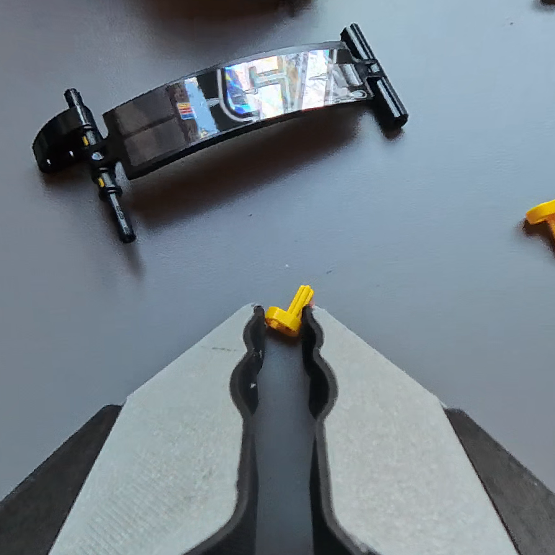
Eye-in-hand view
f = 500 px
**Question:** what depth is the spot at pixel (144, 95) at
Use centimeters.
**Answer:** about 16.6 cm

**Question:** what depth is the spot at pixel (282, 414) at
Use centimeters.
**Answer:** about 14.3 cm

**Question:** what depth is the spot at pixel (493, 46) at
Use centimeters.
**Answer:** about 19.3 cm

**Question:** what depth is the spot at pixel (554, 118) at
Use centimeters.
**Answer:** about 18.0 cm

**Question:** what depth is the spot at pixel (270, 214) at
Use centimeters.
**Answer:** about 17.0 cm

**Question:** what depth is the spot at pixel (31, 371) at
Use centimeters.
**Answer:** about 15.2 cm

